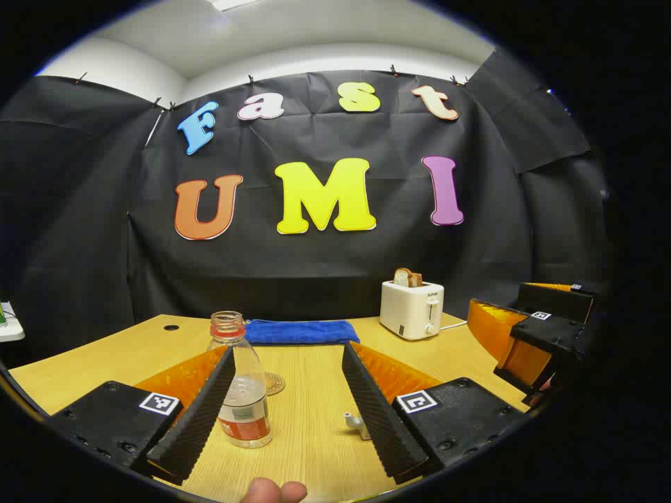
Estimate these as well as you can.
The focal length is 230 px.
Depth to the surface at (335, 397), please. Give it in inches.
Roughly 11.1 inches
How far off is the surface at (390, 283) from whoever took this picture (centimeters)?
Roughly 61.4 centimeters
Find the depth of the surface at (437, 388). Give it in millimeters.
Roughly 74 millimeters
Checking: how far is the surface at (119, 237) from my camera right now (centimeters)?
Roughly 56.7 centimeters
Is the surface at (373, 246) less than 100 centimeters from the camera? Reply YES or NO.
YES
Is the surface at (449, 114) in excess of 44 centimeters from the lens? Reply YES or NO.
YES
